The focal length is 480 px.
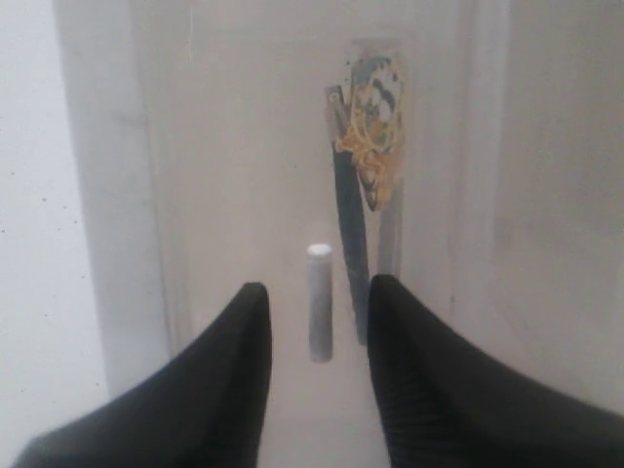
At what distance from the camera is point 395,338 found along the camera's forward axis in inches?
3.57

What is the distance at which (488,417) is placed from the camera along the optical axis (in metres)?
0.066

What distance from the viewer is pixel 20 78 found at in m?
0.235
